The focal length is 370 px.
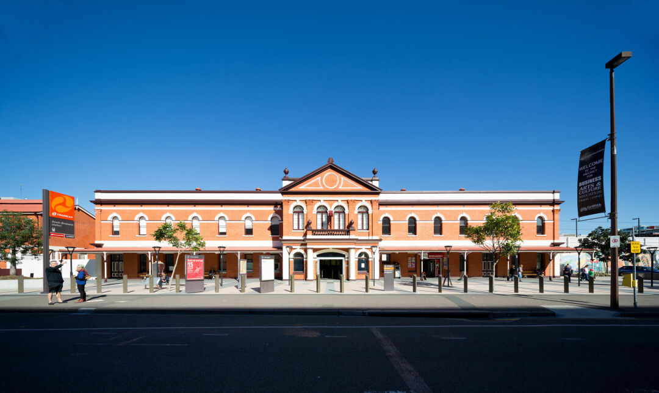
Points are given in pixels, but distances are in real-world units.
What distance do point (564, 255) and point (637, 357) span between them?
36178 millimetres

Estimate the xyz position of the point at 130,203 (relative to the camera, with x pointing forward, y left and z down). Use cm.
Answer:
(3244, 1735, 59)

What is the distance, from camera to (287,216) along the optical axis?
3112 cm

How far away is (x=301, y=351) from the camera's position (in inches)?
333

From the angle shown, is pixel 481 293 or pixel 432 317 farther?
pixel 481 293

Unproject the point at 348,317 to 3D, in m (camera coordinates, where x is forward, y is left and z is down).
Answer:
(13.48, -0.68, 4.38)

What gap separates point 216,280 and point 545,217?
95.2 ft

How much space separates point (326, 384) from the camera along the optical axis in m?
6.31

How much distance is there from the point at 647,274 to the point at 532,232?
30.1 feet

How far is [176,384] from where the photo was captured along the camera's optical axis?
6.37 meters

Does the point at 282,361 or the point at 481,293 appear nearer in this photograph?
the point at 282,361

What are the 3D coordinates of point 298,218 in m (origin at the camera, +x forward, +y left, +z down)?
(31.47, 2.66, 1.86)

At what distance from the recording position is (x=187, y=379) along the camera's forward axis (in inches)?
261

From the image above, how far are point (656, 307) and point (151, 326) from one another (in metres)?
19.3

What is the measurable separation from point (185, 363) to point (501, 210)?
23.5m

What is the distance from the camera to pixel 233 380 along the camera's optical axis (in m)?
6.52

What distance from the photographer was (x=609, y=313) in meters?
13.9

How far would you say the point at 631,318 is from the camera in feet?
43.8

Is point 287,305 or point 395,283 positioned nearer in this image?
point 287,305

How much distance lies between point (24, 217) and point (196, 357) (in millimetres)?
34069

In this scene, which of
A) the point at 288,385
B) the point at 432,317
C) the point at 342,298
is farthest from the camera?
the point at 342,298

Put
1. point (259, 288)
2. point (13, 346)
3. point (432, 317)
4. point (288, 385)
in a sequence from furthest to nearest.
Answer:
point (259, 288) → point (432, 317) → point (13, 346) → point (288, 385)

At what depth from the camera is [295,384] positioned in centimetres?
636
